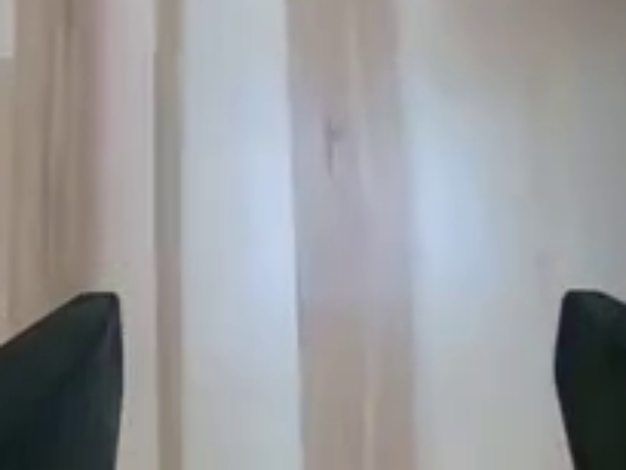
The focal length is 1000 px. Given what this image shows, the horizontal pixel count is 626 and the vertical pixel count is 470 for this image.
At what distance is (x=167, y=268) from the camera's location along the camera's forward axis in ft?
1.00

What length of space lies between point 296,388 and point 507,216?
9.1cm

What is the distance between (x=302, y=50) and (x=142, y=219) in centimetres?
7.7

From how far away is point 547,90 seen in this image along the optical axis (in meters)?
0.35

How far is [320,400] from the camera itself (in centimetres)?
31.3

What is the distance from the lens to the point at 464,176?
33.4cm

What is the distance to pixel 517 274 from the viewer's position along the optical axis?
1.098 feet

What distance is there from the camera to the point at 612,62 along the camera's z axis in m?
0.35

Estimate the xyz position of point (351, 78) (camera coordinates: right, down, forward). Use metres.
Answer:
(0.012, -0.052, 0.328)

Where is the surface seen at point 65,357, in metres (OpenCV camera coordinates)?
(-0.021, 0.010, 0.085)

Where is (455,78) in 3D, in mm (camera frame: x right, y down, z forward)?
(48, -53, 338)

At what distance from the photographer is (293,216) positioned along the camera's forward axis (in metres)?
0.32

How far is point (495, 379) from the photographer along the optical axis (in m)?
0.33

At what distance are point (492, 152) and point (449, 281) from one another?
0.05 m

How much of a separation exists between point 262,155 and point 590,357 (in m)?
0.23

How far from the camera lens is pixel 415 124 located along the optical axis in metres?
0.33

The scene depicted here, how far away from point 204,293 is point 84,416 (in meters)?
0.22
